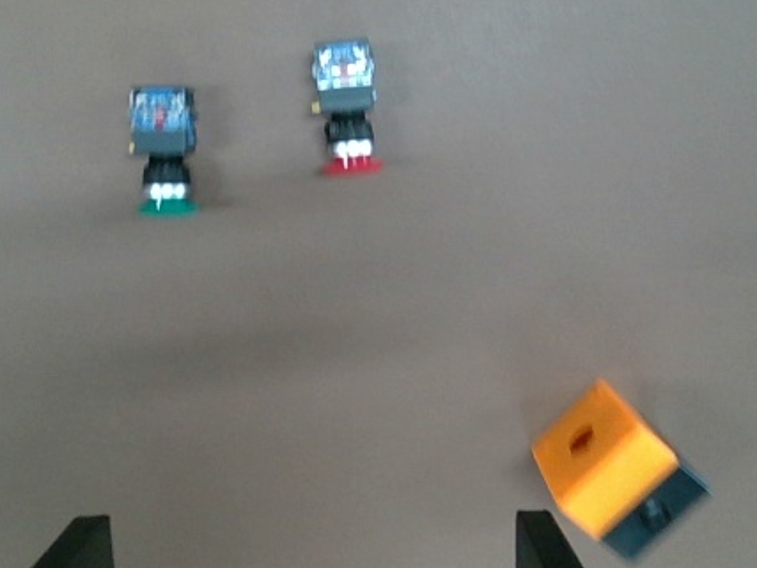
3 inches wide hole, the orange block pass or not No
Please determine how far apart the green button @ column 165, row 148 and the orange block @ column 607, row 462 are. (Unit: inches) Leave out the unit. 13.0
I'd like the distance from the camera to the red button @ column 351, row 114. (Unit: inches) Leave out the unit. 16.5
Estimate how far from the lens the green button @ column 165, row 148 is. (Unit: inches) Leave out the unit. 16.5
